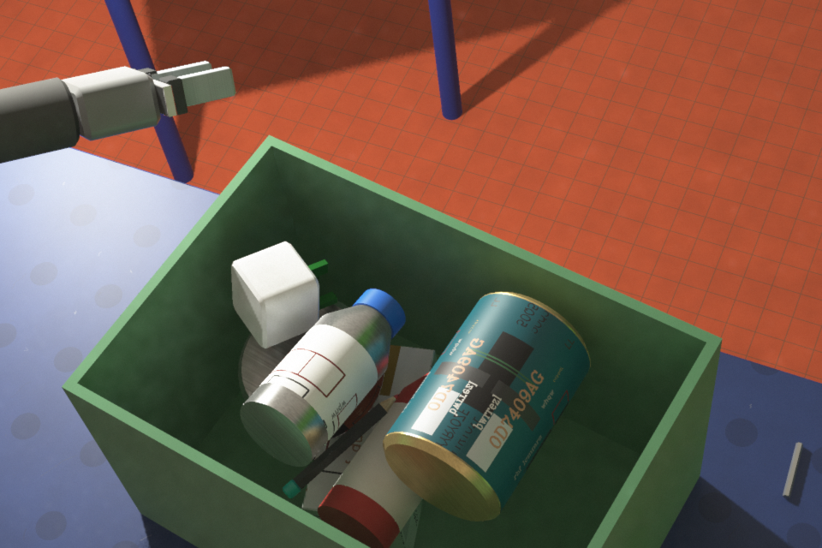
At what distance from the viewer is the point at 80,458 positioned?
95.1 centimetres

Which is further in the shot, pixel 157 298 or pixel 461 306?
pixel 461 306

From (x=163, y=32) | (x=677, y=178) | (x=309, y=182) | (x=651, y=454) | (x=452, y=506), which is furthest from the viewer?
(x=163, y=32)

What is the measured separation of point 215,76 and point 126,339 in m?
0.20

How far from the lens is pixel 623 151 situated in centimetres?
190.2

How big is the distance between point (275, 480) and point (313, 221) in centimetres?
17.1

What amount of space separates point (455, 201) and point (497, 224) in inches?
2.68

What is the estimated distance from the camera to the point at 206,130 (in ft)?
6.54

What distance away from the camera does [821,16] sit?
2.00 meters

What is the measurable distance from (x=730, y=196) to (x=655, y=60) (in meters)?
0.25

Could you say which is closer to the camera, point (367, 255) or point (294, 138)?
point (367, 255)

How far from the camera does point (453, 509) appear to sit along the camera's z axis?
781 millimetres

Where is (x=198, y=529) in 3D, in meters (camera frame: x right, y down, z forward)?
(-0.130, 0.156, 0.868)

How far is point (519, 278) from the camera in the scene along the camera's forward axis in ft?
2.69

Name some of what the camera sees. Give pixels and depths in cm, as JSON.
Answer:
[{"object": "pencil", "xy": [338, 448], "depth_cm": 81.8}, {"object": "plug", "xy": [278, 294], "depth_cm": 81.6}]

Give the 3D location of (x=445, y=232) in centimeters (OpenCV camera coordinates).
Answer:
(2.0, -2.4, 82.6)

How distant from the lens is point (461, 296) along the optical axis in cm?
87.8

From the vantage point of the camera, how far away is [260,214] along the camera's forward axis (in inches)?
34.92
